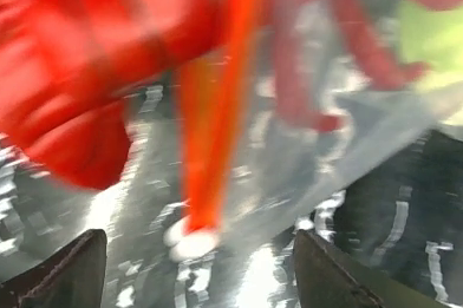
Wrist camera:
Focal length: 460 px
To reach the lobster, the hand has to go left.
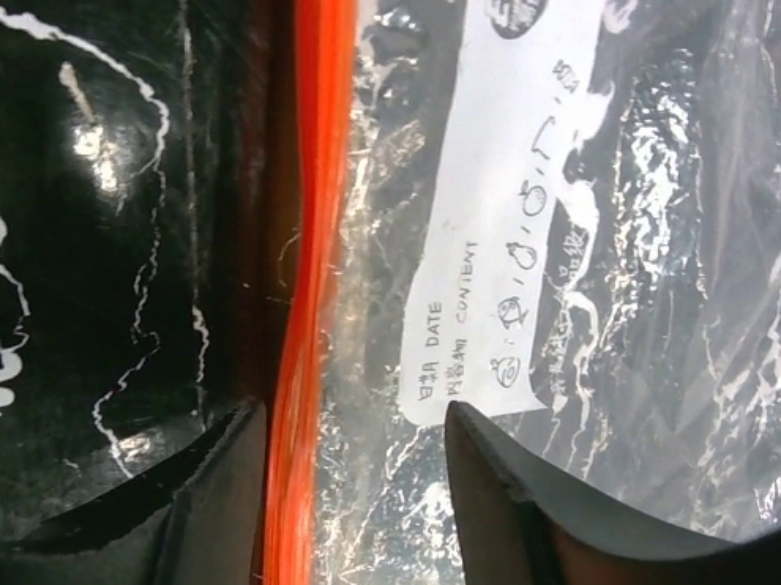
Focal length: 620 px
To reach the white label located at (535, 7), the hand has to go right.
